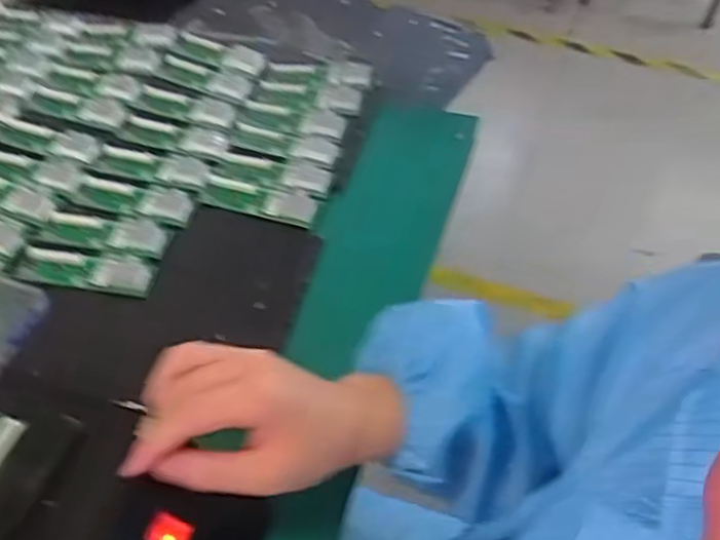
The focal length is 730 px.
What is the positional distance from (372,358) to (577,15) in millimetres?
2091

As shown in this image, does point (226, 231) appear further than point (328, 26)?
No

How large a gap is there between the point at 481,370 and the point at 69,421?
22.4 cm

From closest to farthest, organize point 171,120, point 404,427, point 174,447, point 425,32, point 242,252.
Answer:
point 174,447, point 404,427, point 242,252, point 171,120, point 425,32

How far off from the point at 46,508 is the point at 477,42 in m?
0.90

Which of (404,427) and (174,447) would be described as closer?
(174,447)

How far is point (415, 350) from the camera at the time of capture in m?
0.43

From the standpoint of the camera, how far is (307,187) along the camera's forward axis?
0.62 m

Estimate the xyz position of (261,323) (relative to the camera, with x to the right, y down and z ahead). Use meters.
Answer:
(-0.073, 0.040, 0.541)

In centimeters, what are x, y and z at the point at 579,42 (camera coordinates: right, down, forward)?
(66.6, -68.9, 222.4)

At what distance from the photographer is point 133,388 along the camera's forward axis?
1.671 ft

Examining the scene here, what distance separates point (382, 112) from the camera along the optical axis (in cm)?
69.7

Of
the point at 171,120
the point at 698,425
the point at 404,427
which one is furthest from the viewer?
the point at 171,120

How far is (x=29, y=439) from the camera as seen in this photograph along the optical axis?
0.38 metres

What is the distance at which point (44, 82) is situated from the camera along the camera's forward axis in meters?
0.71

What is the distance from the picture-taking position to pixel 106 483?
383mm

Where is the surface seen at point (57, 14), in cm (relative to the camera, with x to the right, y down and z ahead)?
(-31.9, -26.9, 77.4)

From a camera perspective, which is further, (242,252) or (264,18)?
(264,18)

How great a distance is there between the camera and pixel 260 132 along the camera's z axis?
0.67m

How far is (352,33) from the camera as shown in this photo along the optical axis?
1.09 metres

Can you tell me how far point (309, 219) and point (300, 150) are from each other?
77 millimetres

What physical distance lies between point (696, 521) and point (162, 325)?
1.275 ft

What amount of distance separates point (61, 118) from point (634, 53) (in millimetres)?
1978
